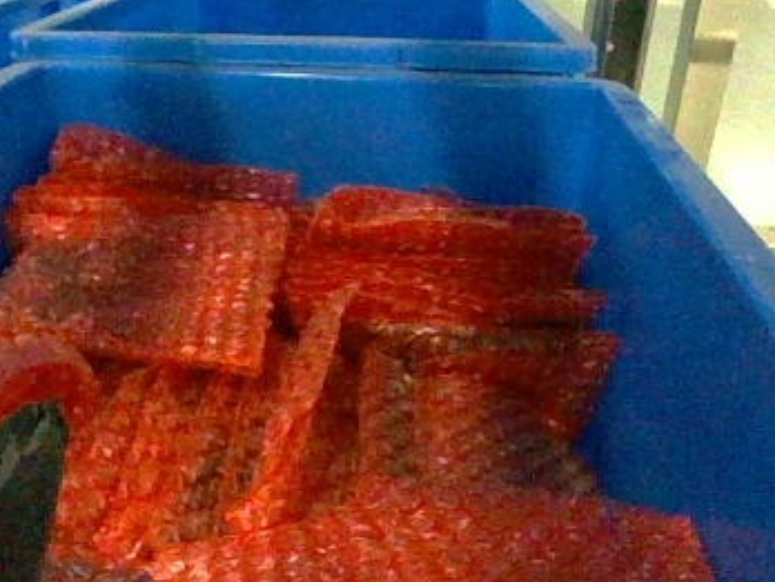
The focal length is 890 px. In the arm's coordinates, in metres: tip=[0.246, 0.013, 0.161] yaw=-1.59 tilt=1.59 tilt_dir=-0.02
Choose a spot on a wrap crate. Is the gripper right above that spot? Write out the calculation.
Wrap crate: at (281, 431)
Where the gripper would land: below the image
Offset right in the image ≈ -0.031 m
Offset up in the image ≈ 0.163 m
Image right, in the arm's axes = (cos(yaw), sin(yaw)) = (cos(-1.59), sin(-1.59)) = (-0.019, -1.000)
Image up, in the arm's axes = (-sin(yaw), cos(yaw)) = (1.000, -0.019)
Move = offset right · image right + offset up · image up = -0.031 · (-0.019, -1.000) + 0.163 · (1.000, -0.019) = (0.164, 0.028) m
Goal = tip + move = (0.246, 0.013) + (0.164, 0.028) = (0.410, 0.041) m
Distance to move = √(0.164² + 0.028²) = 0.166 m
Lined up (within 0.02 m)? 0.166 ≥ 0.02, so no
